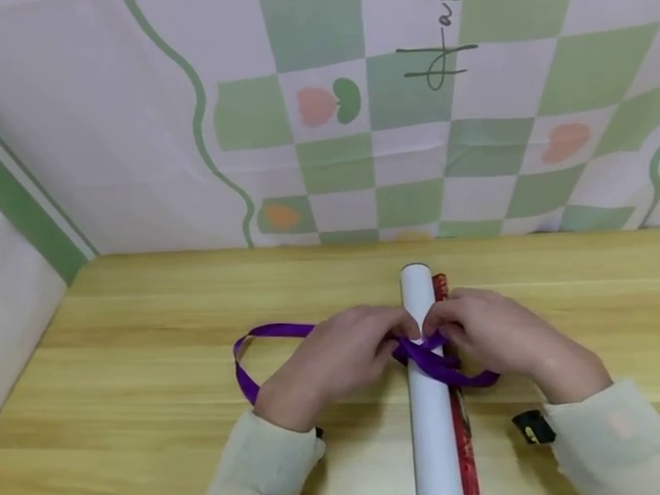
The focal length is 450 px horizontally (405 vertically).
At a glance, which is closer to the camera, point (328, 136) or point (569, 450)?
point (569, 450)

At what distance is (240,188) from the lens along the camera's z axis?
0.572 m

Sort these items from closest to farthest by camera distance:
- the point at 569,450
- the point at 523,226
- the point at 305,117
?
the point at 569,450 < the point at 305,117 < the point at 523,226

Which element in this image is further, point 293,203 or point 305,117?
point 293,203

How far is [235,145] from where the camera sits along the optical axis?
0.510m

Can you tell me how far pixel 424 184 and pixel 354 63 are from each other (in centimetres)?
19.2

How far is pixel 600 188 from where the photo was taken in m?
0.579

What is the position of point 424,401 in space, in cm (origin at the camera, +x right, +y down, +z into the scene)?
(9.2, 16.8, 43.9)

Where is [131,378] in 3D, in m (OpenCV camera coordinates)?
(-0.241, 0.177, 0.539)

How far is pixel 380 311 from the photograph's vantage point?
0.420 meters

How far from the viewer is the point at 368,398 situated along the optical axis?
1.576ft

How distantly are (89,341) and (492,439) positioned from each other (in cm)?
50.2

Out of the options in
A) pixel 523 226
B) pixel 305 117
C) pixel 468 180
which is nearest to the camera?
pixel 305 117

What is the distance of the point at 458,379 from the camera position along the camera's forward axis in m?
0.464

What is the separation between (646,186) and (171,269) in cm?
64.9

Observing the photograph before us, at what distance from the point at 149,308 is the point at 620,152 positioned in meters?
0.631

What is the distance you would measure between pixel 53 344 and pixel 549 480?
0.596 m

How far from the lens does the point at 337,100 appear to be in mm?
465

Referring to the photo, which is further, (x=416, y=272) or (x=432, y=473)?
(x=416, y=272)

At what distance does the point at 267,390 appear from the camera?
371mm

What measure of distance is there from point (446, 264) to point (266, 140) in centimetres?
29.8

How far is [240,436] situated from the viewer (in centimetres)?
34.6

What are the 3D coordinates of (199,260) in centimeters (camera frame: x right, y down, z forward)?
(-20.2, 2.3, 69.7)
